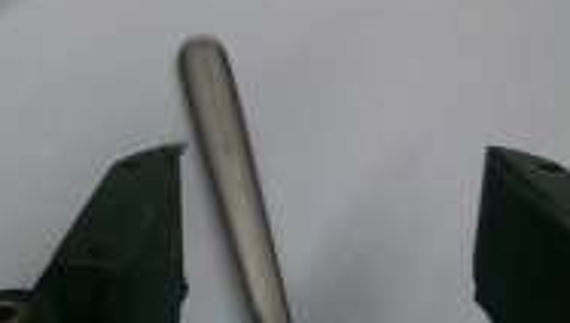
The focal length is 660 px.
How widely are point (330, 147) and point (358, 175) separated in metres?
0.010

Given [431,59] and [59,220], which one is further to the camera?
[431,59]

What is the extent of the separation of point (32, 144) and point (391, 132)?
0.302ft

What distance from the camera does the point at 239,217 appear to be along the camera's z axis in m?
0.157

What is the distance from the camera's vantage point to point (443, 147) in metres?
0.175

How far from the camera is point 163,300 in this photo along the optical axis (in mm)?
87

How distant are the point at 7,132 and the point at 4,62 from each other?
0.074ft

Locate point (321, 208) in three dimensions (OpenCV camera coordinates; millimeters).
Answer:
(9, 11, 162)

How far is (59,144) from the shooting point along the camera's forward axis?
0.538 ft

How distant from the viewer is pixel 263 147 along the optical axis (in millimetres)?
169

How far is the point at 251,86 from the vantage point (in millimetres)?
179

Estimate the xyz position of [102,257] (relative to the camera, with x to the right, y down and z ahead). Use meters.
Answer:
(-0.020, 0.010, 0.072)

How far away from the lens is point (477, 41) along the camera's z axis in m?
0.195

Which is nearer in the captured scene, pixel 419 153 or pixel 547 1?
pixel 419 153

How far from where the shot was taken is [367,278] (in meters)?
0.154

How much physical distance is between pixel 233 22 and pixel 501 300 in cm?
12.1

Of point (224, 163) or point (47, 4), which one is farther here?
point (47, 4)

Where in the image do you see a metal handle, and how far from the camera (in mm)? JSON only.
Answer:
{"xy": [245, 233], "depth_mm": 155}
